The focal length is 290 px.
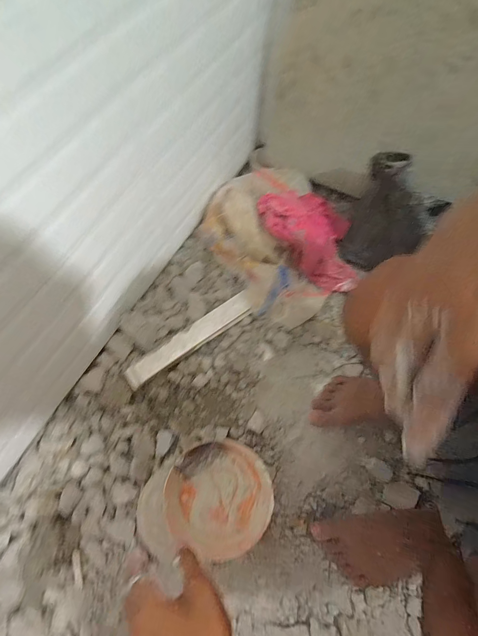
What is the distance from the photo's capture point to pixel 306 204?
666mm

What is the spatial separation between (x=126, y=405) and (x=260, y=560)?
37.1 cm

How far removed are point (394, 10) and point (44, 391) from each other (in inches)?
33.40

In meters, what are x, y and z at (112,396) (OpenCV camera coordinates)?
(-0.265, 0.165, 0.613)

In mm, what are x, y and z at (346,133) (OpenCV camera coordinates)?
(235, -405, 643)

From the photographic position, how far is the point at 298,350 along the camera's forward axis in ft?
2.142

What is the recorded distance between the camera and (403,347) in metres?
0.190

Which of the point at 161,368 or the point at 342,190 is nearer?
the point at 161,368

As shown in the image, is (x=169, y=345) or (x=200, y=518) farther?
(x=169, y=345)

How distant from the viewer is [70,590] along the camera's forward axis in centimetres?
48.4

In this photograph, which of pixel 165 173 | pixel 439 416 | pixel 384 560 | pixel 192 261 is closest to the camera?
pixel 439 416

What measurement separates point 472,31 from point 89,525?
39.71 inches

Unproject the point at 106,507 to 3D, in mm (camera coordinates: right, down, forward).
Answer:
(-244, 349, 540)

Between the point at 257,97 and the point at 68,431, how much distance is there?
2.629ft

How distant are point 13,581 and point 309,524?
49.9 centimetres

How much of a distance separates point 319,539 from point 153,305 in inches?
22.28

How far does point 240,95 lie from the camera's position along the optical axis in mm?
595

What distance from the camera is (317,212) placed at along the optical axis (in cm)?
67.3

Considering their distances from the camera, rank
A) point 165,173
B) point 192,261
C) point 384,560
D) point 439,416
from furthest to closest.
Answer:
point 192,261 > point 165,173 > point 384,560 > point 439,416

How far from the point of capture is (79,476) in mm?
563

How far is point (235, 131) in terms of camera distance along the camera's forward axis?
67.2 cm

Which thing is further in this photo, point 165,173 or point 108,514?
point 165,173

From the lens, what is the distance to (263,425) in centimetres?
59.1
